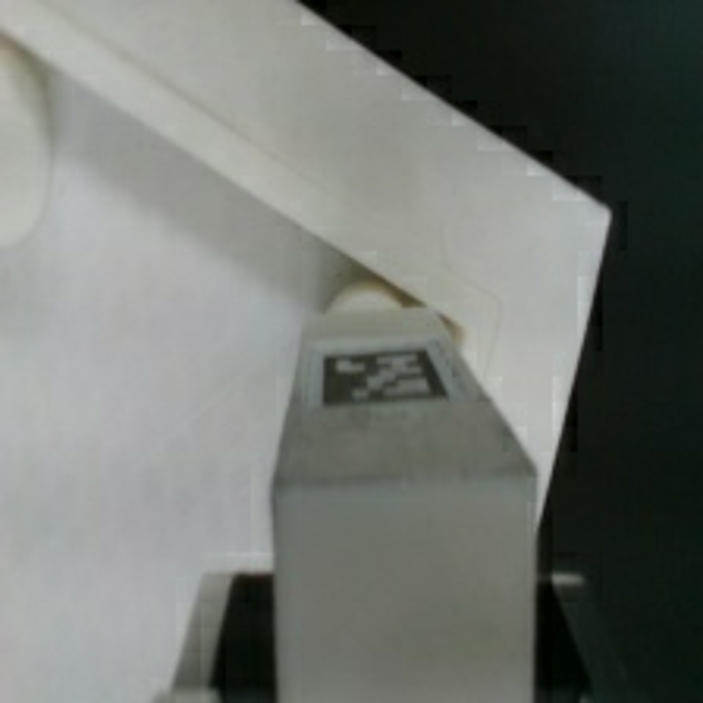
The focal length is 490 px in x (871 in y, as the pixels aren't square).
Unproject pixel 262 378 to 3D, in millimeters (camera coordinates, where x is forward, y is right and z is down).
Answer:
(150, -29, 5)

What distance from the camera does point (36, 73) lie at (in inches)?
5.45

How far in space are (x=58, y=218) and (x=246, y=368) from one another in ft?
0.20

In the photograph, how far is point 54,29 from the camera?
12.1 cm

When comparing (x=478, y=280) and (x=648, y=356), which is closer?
(x=478, y=280)

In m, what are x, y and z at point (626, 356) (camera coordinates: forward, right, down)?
(0.149, 0.081, 0.002)

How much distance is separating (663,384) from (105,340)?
0.551ft

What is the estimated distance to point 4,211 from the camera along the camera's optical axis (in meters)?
0.14

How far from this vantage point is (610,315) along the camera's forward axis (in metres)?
0.15

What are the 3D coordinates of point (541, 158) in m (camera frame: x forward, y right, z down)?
(0.144, 0.053, -0.031)

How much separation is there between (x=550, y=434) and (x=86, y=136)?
136 millimetres

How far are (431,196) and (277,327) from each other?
0.05m

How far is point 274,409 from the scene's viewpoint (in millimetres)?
151

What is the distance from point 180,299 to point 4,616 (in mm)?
83

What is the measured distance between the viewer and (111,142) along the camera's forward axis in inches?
5.63

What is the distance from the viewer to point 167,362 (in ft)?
0.49

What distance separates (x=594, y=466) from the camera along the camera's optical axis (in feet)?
0.50

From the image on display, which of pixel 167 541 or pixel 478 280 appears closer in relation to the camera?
pixel 478 280

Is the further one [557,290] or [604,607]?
[604,607]

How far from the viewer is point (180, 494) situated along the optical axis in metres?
0.15
